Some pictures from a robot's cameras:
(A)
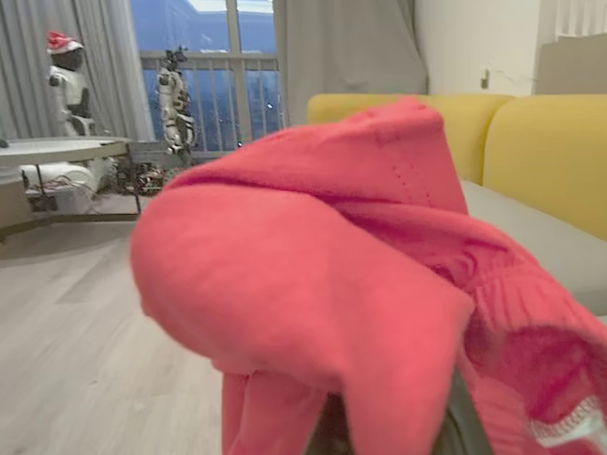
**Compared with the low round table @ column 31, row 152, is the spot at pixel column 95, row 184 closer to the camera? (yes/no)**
No

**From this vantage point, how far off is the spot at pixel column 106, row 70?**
3.63 metres

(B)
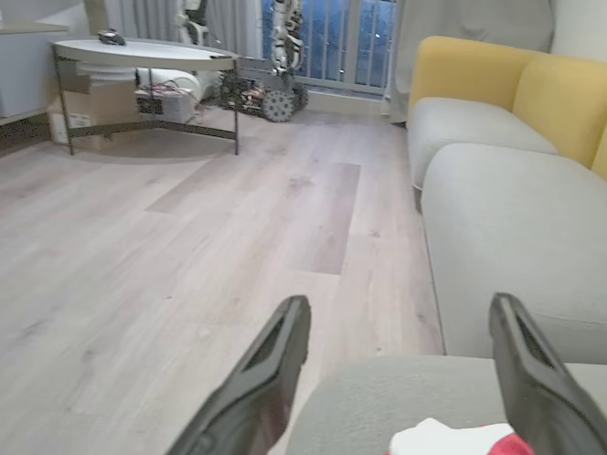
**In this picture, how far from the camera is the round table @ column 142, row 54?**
2.13 metres

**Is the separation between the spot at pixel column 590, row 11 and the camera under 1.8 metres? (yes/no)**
No

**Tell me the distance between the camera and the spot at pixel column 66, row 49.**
2.08 metres

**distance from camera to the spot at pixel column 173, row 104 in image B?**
2.91 metres

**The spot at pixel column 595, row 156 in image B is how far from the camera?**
1.56 metres

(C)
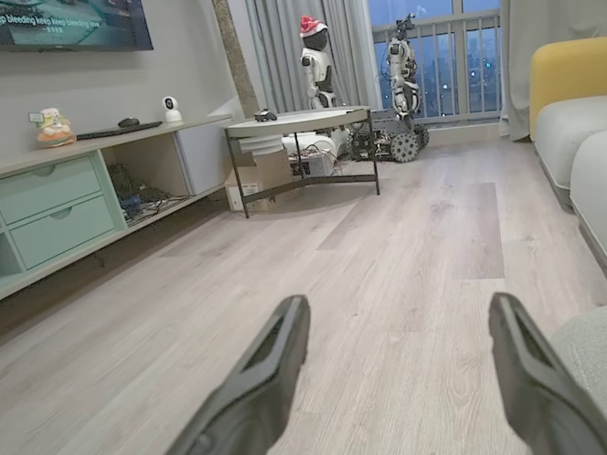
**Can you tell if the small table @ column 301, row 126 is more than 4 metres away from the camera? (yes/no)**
No

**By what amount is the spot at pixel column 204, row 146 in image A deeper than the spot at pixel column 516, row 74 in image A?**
1.97 metres

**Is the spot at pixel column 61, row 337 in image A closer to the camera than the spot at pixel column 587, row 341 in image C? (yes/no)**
No

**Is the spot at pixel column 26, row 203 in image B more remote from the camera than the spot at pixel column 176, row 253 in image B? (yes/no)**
Yes

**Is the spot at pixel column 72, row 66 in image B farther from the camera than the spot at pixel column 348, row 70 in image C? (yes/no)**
No

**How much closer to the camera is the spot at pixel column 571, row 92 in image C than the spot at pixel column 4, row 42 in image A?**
0.99 metres

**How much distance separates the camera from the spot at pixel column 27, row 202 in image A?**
2.47 metres

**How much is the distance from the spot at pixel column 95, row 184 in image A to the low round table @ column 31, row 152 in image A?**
1.26 metres

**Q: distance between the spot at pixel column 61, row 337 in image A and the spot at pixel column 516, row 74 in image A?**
2.06 metres

